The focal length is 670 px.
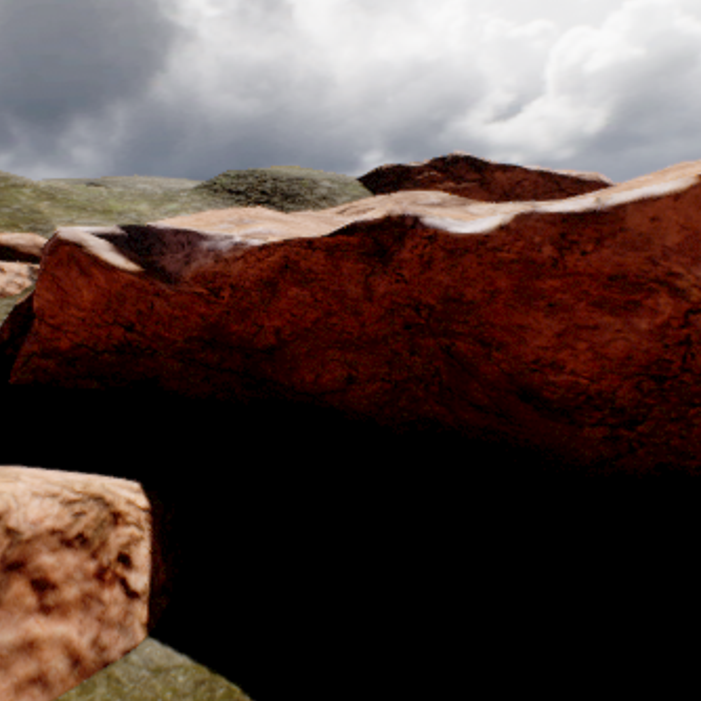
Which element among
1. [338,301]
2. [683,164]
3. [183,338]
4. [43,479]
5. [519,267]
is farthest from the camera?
[683,164]

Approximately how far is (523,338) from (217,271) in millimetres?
8143

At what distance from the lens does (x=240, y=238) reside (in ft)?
61.6

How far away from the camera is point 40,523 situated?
12.4 metres

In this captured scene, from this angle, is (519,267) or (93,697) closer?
(93,697)

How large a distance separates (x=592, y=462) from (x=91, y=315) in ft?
48.5

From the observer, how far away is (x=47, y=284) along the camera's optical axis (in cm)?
2016

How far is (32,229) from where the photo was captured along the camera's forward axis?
43.6m

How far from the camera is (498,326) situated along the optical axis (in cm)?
1698

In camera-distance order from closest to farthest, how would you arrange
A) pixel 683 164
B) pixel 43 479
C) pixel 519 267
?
pixel 43 479 → pixel 519 267 → pixel 683 164

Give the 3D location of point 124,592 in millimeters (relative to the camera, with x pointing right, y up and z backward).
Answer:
(-4289, -4500, -12633)

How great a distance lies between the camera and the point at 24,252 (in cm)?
3555

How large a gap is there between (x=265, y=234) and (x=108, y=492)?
28.8 feet

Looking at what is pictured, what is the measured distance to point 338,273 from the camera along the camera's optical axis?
58.7 ft

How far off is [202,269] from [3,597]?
10.0 meters

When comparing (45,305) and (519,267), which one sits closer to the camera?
(519,267)

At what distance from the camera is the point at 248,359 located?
20.4m

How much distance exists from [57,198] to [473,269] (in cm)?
5054

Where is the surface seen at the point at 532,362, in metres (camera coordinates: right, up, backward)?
(4.19, -0.16, -17.11)

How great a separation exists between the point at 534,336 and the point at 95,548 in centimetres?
1079

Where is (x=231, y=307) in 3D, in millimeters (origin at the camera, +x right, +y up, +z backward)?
(-3433, 1278, -18806)

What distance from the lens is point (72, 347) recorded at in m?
21.2

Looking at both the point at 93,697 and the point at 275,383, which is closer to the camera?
the point at 93,697
